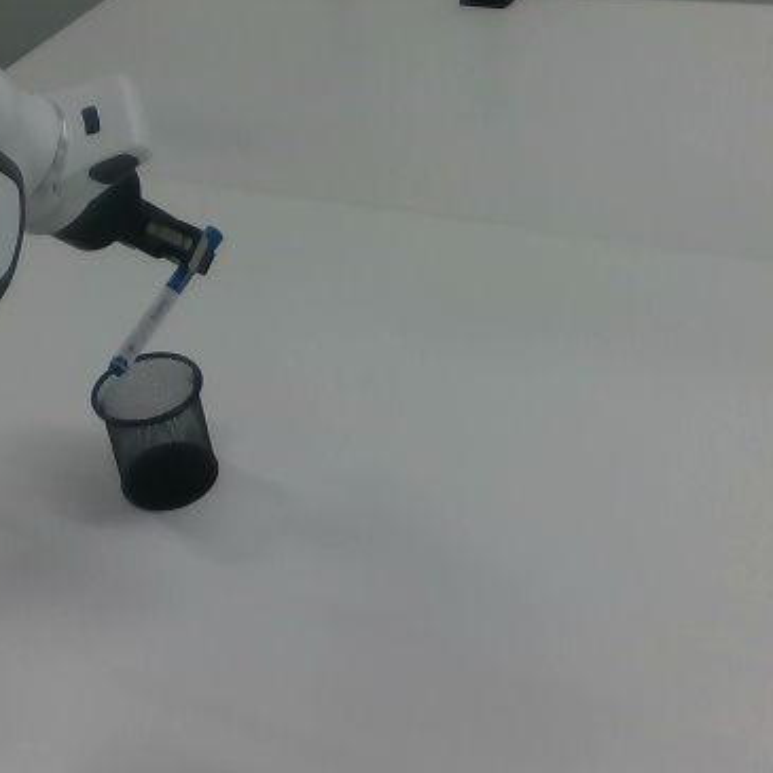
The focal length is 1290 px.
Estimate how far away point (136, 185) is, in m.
0.923
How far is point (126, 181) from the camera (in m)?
0.911
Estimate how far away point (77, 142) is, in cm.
84.4
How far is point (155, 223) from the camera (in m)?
0.938
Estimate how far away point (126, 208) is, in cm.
91.1
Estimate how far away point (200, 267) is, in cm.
103.1
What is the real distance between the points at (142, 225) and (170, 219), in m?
0.050
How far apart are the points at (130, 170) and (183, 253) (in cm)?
7.1
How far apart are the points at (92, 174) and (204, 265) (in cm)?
19.4
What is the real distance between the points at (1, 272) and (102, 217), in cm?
13.3
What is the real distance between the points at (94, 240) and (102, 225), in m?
0.016
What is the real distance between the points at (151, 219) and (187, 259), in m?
0.039
